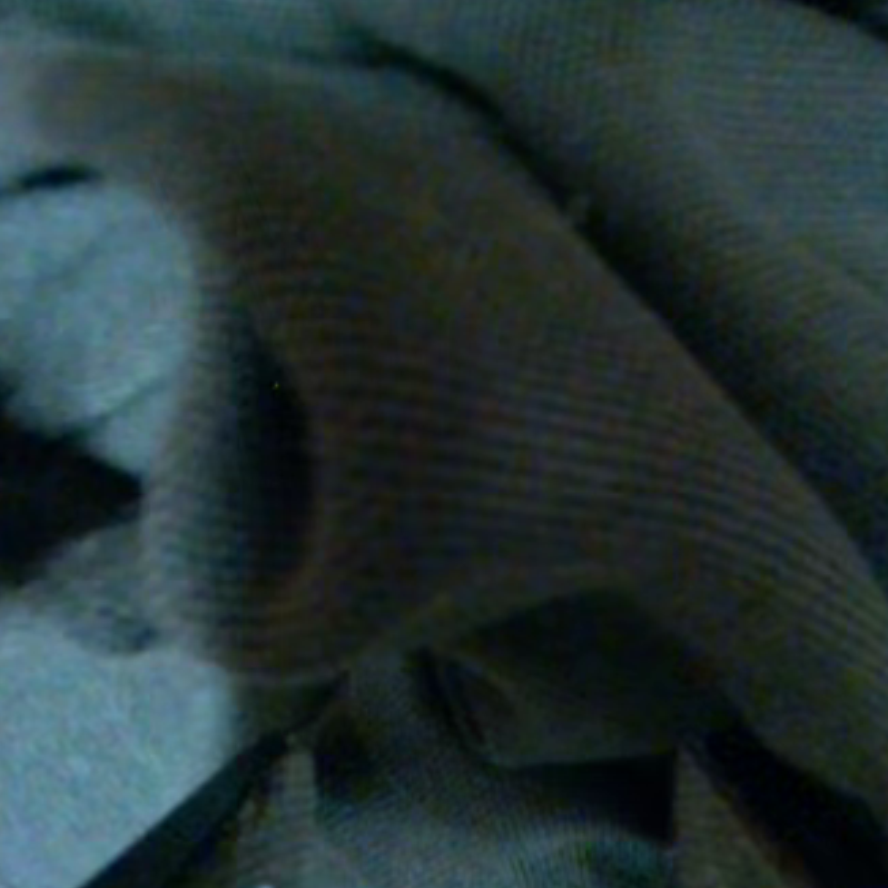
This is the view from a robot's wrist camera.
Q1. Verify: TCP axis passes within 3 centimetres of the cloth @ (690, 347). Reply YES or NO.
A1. NO

